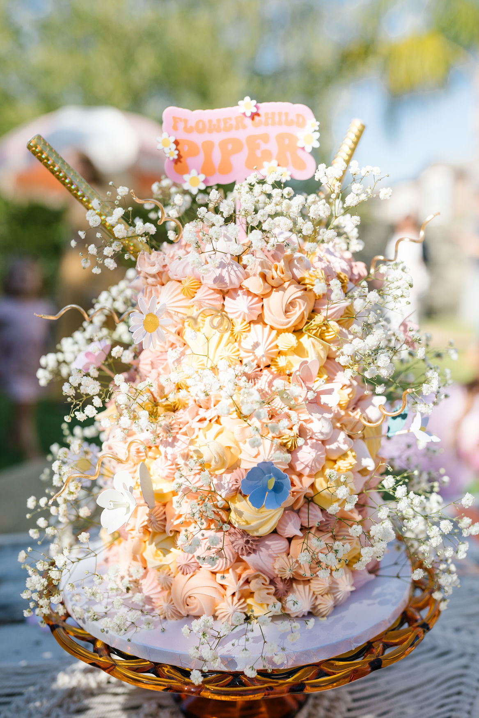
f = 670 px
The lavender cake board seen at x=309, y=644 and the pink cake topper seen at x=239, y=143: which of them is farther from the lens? the pink cake topper
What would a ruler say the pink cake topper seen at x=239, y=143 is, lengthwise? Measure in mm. 126 millimetres
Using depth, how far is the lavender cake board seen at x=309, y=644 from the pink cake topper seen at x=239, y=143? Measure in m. 0.37 metres
